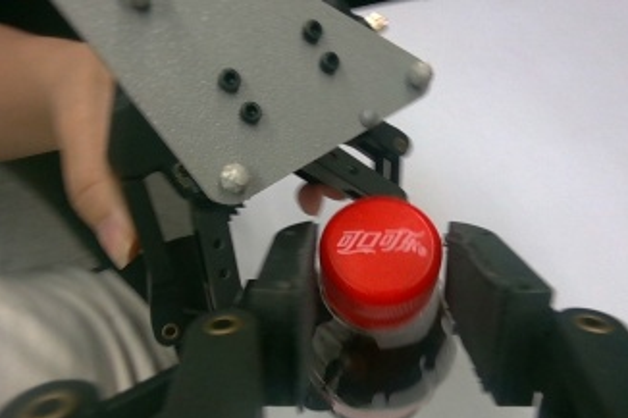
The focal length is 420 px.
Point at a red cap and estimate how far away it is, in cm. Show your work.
Location: (380, 259)
Opposite edges: (380, 197), (380, 328)
Apparent span = 328 − 197 = 131 px
Physical span ≈ 3.0 cm
Distance from the camera = focal length × physical span ÷ apparent span = 420 × 3.0 ÷ 131 = 9.6 cm
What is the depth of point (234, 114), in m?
0.084
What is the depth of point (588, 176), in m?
0.344
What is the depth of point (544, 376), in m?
0.071
